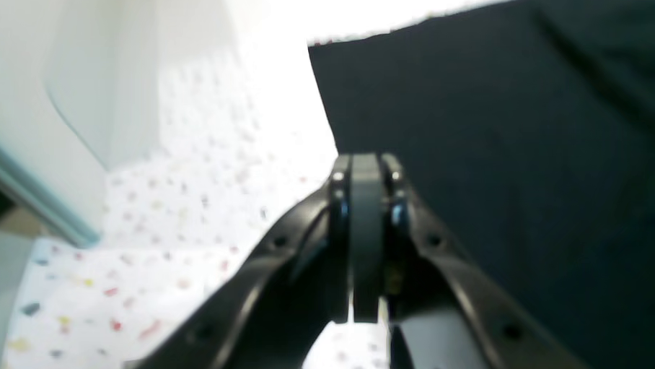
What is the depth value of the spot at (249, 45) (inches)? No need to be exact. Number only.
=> 22
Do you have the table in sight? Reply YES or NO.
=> YES
